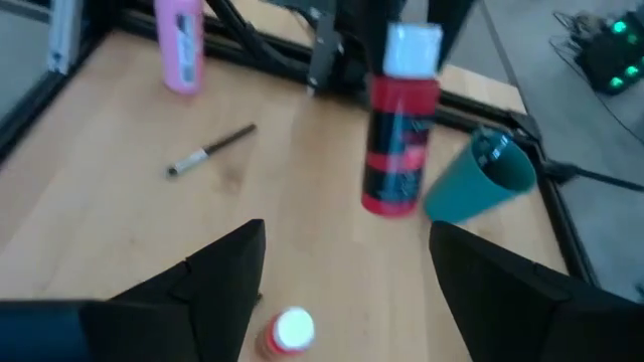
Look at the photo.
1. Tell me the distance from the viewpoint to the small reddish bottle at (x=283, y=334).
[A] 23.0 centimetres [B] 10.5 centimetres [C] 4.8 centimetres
A
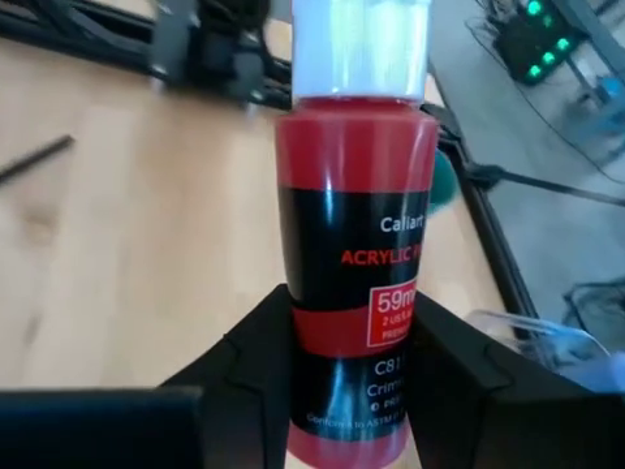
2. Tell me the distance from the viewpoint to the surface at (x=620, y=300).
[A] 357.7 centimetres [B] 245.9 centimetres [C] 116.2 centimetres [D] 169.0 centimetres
D
